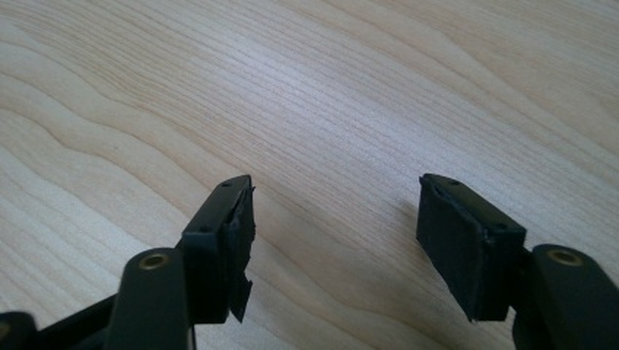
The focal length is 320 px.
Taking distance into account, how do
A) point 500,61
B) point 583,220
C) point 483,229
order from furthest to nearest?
point 500,61 → point 583,220 → point 483,229

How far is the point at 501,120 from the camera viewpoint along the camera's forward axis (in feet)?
0.400

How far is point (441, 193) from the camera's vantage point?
83 millimetres

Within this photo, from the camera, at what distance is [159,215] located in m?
0.122

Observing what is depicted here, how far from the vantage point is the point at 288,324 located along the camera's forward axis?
107mm

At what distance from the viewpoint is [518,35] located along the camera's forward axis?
0.132m

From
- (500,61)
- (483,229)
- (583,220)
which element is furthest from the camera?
(500,61)

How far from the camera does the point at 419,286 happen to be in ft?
0.351

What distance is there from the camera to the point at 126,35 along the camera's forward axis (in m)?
0.151

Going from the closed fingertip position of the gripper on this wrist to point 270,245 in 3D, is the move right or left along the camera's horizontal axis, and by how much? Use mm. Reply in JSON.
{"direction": "left", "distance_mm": 23}

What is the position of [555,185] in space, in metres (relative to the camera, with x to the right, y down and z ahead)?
(0.088, 0.004, 0.113)

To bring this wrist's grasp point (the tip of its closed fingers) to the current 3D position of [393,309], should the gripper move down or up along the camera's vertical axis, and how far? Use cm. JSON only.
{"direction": "down", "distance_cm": 3.9}

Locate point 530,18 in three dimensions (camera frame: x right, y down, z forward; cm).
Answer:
(9.4, -6.7, 13.4)

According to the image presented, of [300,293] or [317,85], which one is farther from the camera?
[317,85]

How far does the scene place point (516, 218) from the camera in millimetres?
111

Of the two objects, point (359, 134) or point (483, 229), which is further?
point (359, 134)

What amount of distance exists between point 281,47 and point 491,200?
106 mm

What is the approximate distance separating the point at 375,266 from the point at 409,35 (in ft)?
0.321

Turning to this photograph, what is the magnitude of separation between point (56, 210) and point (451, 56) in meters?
0.174

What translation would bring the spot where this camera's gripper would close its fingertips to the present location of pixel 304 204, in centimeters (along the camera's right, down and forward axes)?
(-1.1, 0.5, 0.6)

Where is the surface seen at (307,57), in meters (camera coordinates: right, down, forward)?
(-0.001, -0.051, 0.138)

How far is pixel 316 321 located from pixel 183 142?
87 mm

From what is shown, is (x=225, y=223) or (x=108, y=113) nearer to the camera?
(x=225, y=223)

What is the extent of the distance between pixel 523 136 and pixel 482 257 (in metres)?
0.076

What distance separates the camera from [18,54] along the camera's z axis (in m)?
0.154

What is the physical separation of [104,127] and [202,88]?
0.046m

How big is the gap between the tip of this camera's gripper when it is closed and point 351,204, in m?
0.009
